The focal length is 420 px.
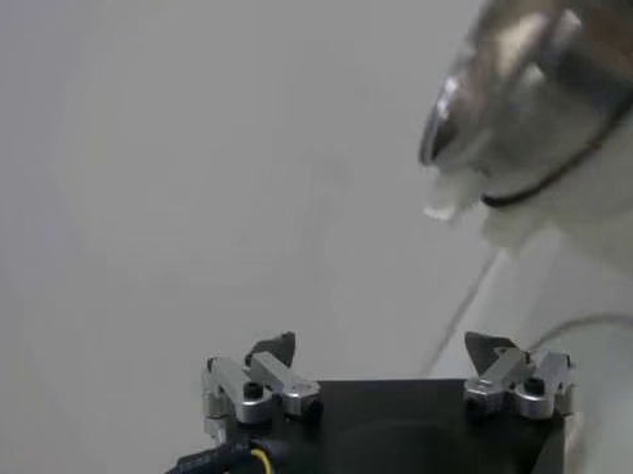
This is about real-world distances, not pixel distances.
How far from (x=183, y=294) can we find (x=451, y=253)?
417 millimetres

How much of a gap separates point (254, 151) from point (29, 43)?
341 millimetres

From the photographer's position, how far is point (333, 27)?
0.61 meters

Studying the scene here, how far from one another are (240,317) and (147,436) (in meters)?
0.24

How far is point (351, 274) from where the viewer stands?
65.7cm

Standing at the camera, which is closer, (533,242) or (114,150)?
(533,242)

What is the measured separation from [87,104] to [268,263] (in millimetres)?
343

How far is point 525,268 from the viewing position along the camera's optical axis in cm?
53.8

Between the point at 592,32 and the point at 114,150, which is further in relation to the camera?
the point at 114,150

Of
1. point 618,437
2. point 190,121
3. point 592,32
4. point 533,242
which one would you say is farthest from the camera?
point 190,121

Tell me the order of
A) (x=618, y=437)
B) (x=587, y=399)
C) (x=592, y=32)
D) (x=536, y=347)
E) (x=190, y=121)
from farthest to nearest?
(x=190, y=121)
(x=536, y=347)
(x=587, y=399)
(x=618, y=437)
(x=592, y=32)

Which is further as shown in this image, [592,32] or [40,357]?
[40,357]

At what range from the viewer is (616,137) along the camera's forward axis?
0.23 meters

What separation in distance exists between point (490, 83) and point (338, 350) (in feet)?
1.45

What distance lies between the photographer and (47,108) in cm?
63.6

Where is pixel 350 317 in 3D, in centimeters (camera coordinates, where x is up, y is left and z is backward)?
(-12.7, -5.4, -66.4)

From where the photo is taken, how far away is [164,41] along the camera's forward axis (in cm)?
62.7

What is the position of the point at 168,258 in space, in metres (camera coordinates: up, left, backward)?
(-0.032, 0.219, -0.656)

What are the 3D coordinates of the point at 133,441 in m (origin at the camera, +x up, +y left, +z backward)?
(-0.319, 0.284, -0.685)

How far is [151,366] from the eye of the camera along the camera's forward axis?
2.209 feet

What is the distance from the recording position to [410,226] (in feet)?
2.12

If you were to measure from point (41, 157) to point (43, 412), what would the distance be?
383 mm

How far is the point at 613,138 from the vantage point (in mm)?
233
